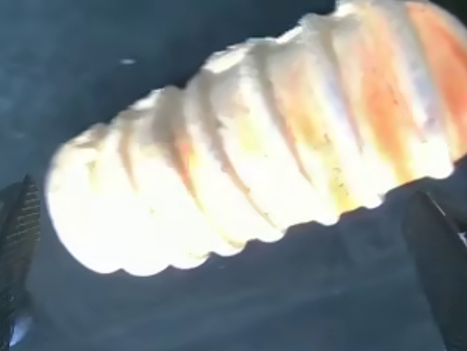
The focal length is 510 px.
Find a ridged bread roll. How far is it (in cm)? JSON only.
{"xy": [325, 114], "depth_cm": 13.2}
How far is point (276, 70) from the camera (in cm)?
13.5
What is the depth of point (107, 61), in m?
0.16
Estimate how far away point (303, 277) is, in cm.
23.4
